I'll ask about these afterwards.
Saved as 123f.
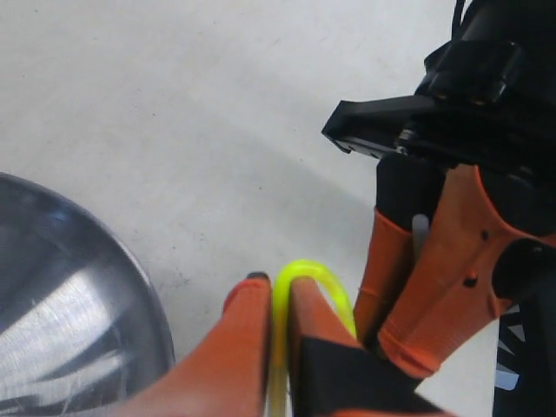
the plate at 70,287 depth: 24.5 cm
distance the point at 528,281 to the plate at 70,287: 22.6 cm
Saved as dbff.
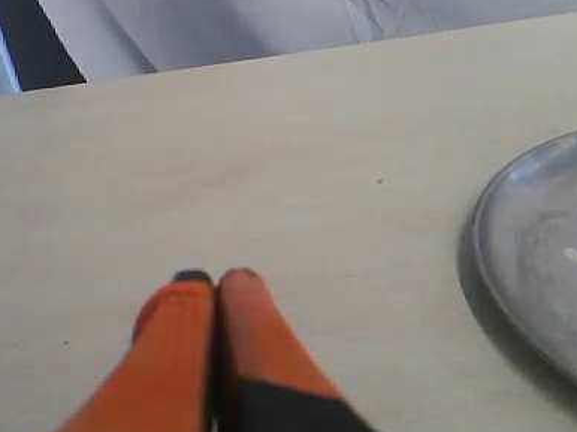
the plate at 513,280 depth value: 39.0 cm
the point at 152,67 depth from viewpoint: 83.7 cm
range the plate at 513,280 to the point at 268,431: 33.4 cm
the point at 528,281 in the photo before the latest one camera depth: 13.8 cm
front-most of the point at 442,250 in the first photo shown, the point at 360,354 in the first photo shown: The point at 360,354 in the first photo shown
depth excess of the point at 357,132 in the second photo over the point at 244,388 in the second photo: 46.3 cm
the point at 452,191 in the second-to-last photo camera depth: 14.7 cm
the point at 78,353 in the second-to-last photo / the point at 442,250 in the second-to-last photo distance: 19.9 cm
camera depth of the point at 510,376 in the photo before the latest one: 37.1 cm
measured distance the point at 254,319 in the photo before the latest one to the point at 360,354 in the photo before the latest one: 2.3 cm
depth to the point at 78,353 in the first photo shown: 23.5 cm
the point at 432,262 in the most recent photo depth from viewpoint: 42.3 cm
